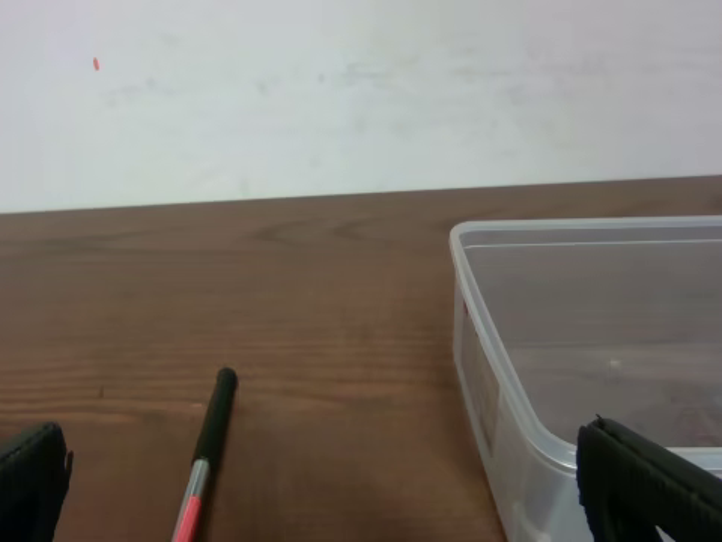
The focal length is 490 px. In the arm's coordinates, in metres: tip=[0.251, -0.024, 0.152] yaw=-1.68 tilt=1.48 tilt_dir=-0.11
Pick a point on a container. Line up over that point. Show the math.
Container: pixel (637, 318)
Spot straight below the gripper: below the picture
Error right in the picture ~ 0.214 m
Error up in the picture ~ 0.218 m
Picture right, in the arm's axes = (cos(yaw), sin(yaw)) = (cos(-1.68), sin(-1.68)) = (-0.109, -0.994)
Picture up, in the arm's axes = (-sin(yaw), cos(yaw)) = (0.994, -0.109)
Move = error right * picture right + error up * picture up = 0.214 * (-0.109, -0.994) + 0.218 * (0.994, -0.109) = (0.193, -0.236) m
Goal = tip + move = (0.251, -0.024) + (0.193, -0.236) = (0.444, -0.260) m
Distance to move = sqrt(0.193**2 + (-0.236)**2) = 0.305 m
Lined up before moving (within 0.02 m)? 0.305 >= 0.02, so no
